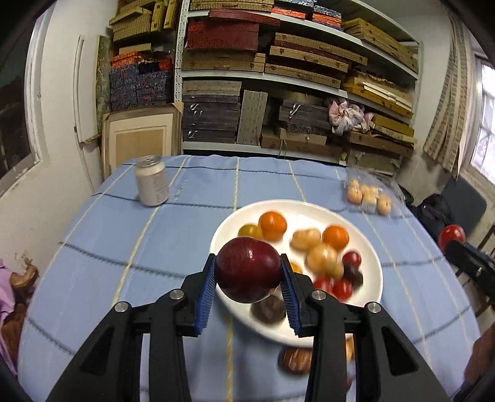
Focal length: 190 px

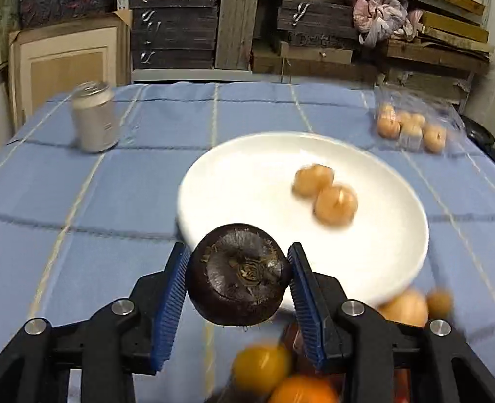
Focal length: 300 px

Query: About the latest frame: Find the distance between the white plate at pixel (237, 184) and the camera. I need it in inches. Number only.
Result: 13.5
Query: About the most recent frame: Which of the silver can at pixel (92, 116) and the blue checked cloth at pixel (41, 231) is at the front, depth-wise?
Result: blue checked cloth
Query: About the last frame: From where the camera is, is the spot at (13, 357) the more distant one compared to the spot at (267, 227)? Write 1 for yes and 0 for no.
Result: 0
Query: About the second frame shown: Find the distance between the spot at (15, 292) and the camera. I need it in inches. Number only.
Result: 8.3
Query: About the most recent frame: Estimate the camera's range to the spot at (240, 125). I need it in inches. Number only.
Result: 18.5
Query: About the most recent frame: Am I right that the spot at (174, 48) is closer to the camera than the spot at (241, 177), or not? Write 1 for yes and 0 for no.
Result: 0
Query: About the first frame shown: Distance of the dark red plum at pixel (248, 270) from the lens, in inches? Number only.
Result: 3.6
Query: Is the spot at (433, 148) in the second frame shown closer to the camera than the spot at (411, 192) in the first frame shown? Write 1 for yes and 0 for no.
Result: 1
